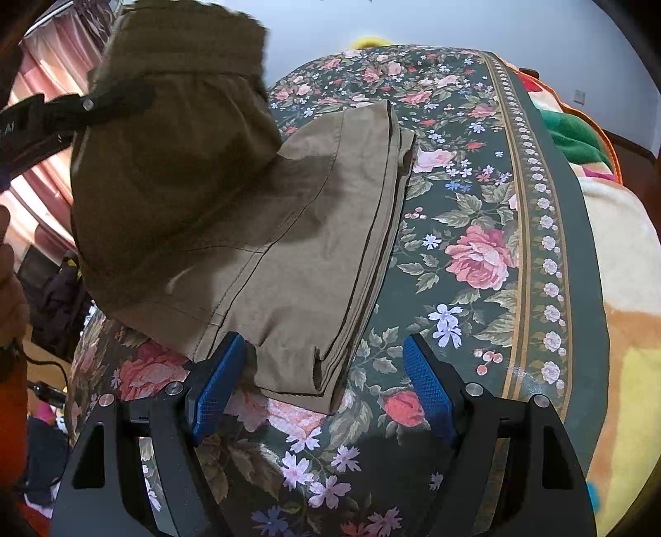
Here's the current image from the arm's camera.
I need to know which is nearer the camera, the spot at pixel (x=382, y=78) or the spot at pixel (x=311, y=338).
The spot at pixel (x=311, y=338).

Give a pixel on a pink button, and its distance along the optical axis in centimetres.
Not in view.

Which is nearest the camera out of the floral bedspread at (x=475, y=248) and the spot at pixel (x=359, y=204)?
The floral bedspread at (x=475, y=248).

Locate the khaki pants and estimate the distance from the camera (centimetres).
(x=298, y=248), 16.2 centimeters

